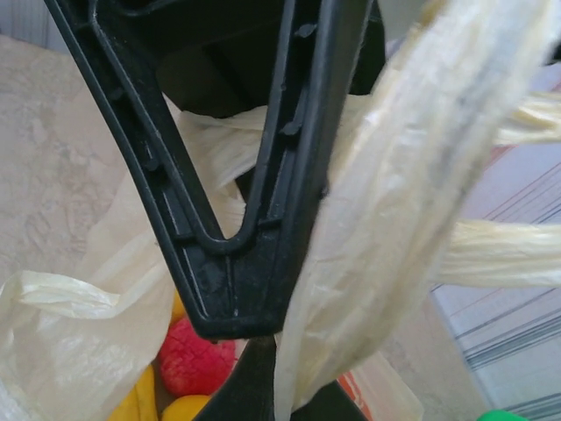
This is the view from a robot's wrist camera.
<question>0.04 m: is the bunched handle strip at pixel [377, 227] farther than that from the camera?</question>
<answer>yes</answer>
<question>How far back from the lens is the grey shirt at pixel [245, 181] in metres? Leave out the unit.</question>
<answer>not in frame</answer>
